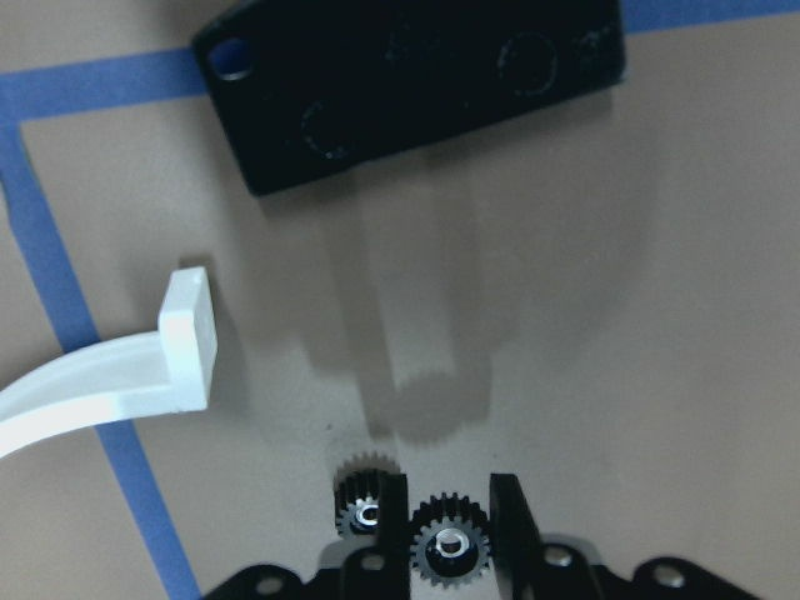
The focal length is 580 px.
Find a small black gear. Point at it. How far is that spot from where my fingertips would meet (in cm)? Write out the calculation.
Where the fingertips would meet: pixel (448, 510), depth ≈ 16.0 cm
Small black gear: pixel (356, 493), depth ≈ 17.1 cm
Ahead = object depth - fingertip depth = 17.1 - 16.0 = 1.1 cm
Right of the fingertips ≈ -2.6 cm
Down from the fingertips ≈ -0.1 cm
Distance = √(ahead² + right² + down²) = √(1.1² + (-2.6)² + (-0.1)²) = 2.8 cm
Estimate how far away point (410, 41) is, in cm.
12.1
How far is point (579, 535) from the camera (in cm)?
20.2
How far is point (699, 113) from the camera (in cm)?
14.7
